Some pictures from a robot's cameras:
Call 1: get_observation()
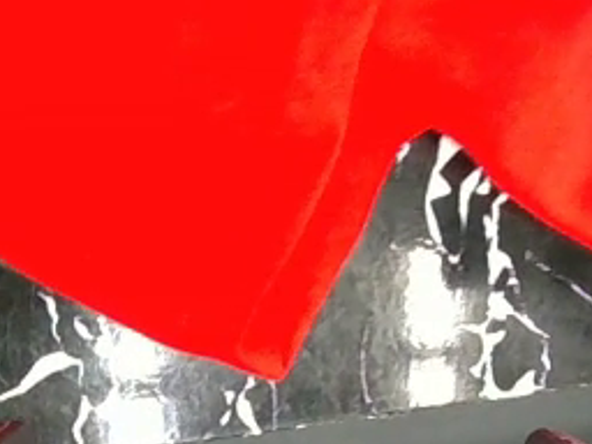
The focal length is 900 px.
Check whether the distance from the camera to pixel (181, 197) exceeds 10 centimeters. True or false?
true
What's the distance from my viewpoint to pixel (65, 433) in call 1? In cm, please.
That's 22.8 centimeters.
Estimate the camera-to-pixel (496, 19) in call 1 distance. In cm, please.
Estimated at 22.5 centimeters.
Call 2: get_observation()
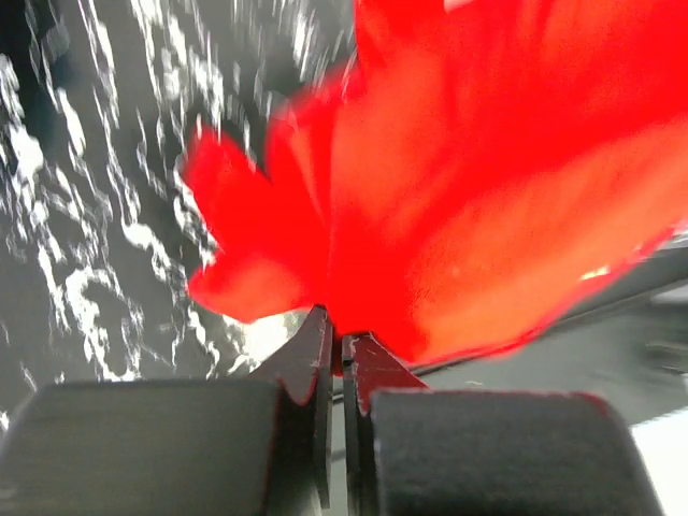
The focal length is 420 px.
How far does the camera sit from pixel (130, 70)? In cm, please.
40.6 centimeters or so.
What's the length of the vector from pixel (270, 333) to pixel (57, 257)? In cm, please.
Around 22.6 centimeters, point to point.
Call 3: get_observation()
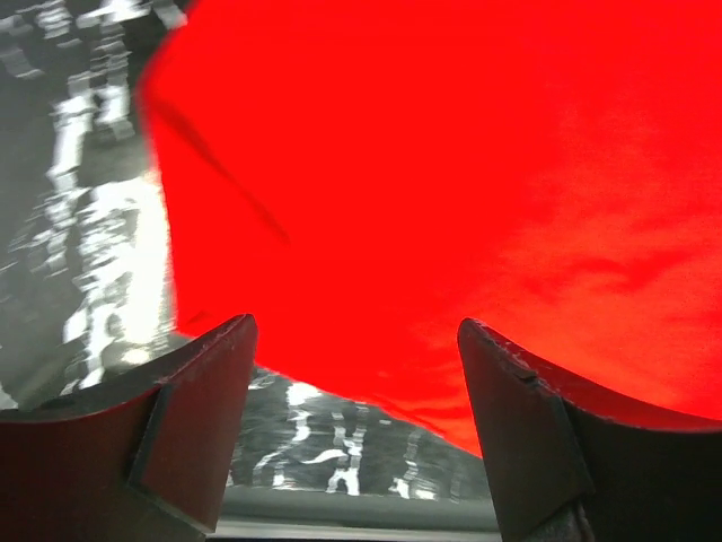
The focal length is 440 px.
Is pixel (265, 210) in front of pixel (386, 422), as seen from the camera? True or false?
true
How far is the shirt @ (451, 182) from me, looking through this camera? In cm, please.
It's roughly 23.1 centimeters from the lens.
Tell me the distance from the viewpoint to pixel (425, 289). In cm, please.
Approximately 24.3 centimeters.
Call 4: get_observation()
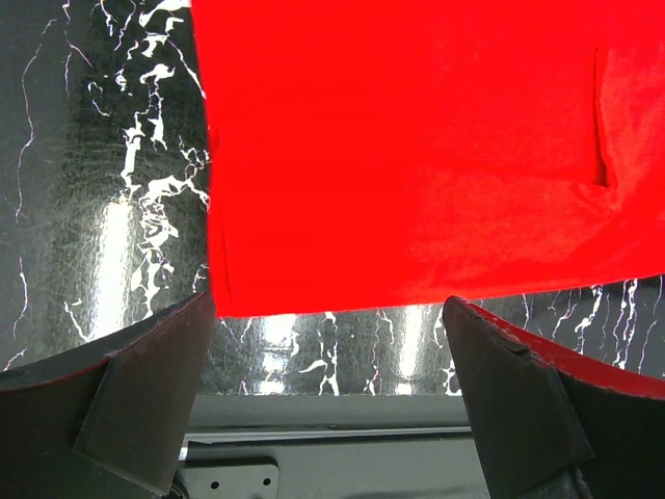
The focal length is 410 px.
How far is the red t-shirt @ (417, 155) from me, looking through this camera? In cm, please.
Looks like 33.9 centimeters.
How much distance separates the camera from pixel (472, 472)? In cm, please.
It's 39.2 centimeters away.
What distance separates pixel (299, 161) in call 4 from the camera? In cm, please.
It's roughly 31.0 centimeters from the lens.
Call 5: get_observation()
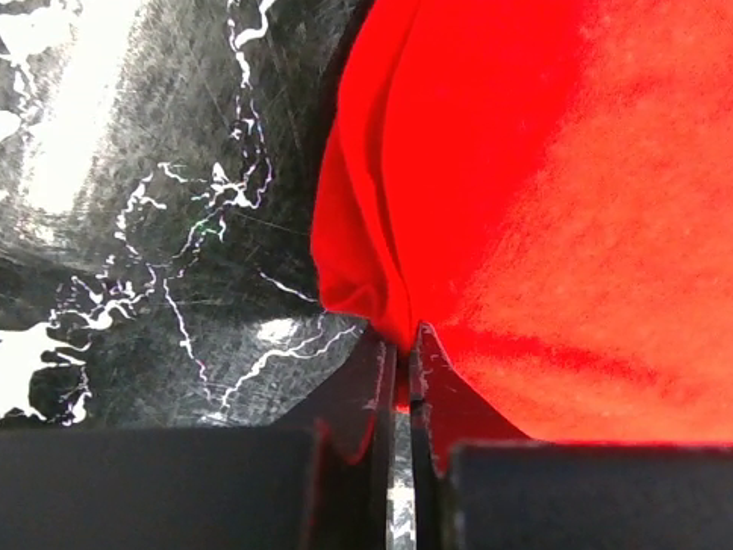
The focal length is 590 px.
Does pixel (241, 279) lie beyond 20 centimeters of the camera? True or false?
false
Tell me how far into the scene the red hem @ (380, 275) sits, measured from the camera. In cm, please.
I'd say 14.6 centimeters.
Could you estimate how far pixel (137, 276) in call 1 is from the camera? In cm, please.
Roughly 20.8 centimeters.
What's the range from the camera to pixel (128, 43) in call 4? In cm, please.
Somewhere near 26.7 centimeters.
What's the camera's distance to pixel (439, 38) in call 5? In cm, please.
13.0 centimeters or so.
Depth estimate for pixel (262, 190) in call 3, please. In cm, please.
Its depth is about 21.2 centimeters.
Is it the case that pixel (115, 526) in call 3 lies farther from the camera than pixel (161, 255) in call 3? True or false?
false
